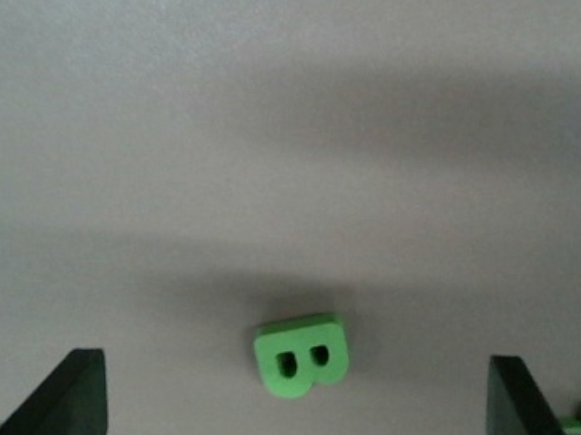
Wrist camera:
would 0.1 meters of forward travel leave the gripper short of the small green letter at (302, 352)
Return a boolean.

false

